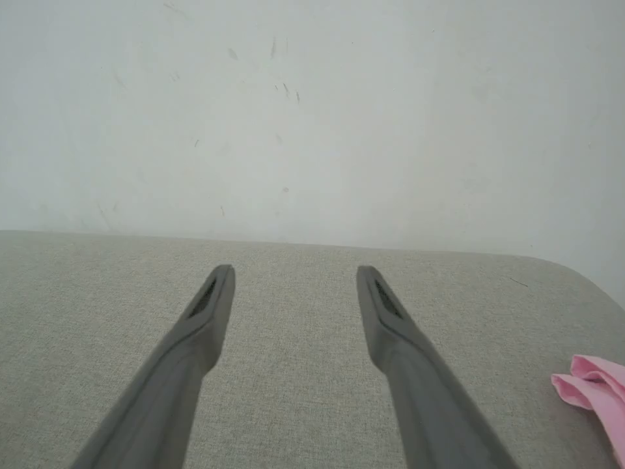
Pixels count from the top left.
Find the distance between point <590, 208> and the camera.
~0.523 meters.
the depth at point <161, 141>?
~0.553 meters.
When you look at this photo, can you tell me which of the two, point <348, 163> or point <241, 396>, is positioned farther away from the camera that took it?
Point <348, 163>.
